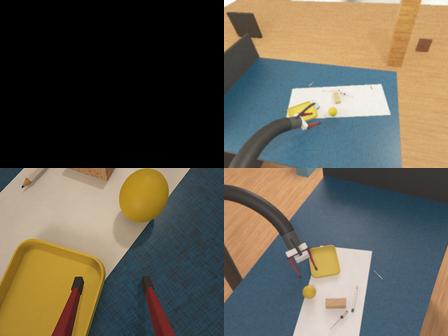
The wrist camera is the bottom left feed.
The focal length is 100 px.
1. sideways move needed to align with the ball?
right: 3.1 centimeters
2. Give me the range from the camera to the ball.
9.7 centimeters
